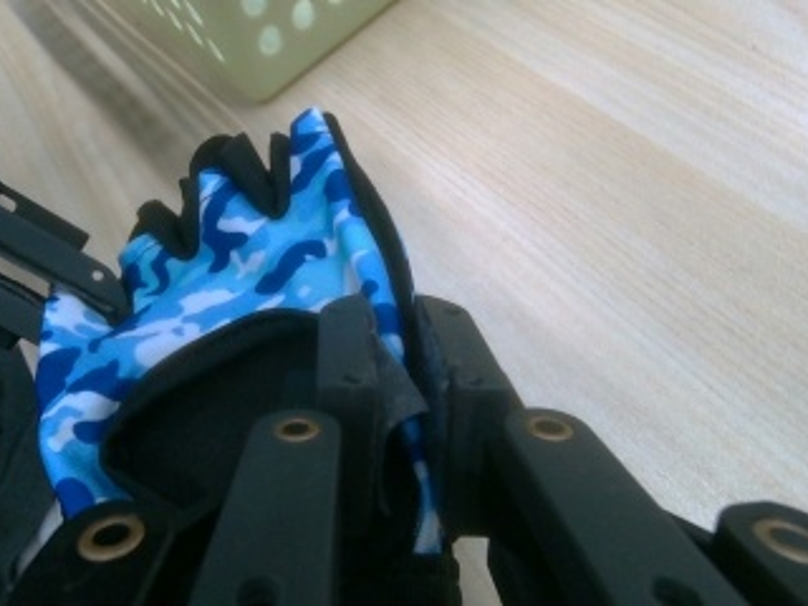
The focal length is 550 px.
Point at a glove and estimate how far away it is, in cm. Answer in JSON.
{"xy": [281, 241], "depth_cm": 10.4}
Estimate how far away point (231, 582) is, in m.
0.047
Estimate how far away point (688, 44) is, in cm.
17.1
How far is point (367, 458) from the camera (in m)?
0.071
